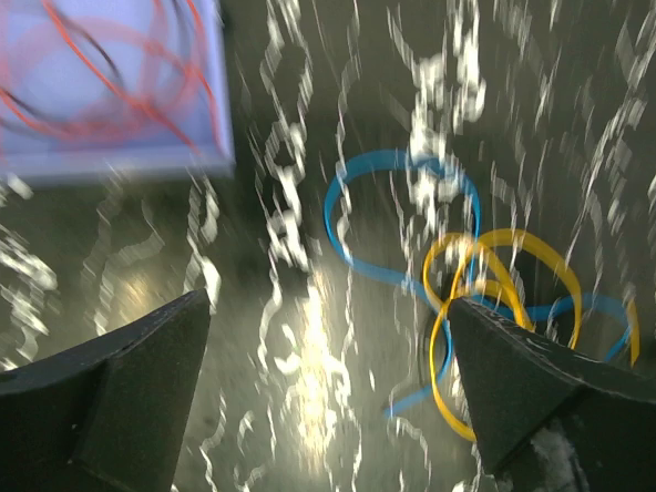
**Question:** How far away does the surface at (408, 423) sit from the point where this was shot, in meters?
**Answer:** 0.316m

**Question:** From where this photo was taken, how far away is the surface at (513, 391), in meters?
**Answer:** 0.087m

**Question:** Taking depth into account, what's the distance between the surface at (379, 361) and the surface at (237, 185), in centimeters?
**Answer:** 15.8cm

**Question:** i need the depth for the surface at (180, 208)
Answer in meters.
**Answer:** 0.277m

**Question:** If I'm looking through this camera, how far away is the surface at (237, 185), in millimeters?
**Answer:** 284mm

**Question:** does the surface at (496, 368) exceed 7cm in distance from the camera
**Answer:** yes

